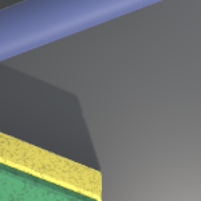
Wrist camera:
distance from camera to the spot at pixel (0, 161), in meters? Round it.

Approximately 0.22 m.

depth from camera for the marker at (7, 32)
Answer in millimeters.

Approximately 203 mm.

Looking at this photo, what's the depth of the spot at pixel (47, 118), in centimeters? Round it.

Approximately 23 cm.

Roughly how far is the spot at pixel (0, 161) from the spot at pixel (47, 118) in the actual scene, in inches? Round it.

Approximately 1 in.

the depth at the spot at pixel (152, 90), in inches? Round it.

Approximately 9 in.

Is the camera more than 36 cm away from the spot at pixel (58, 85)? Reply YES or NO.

NO.

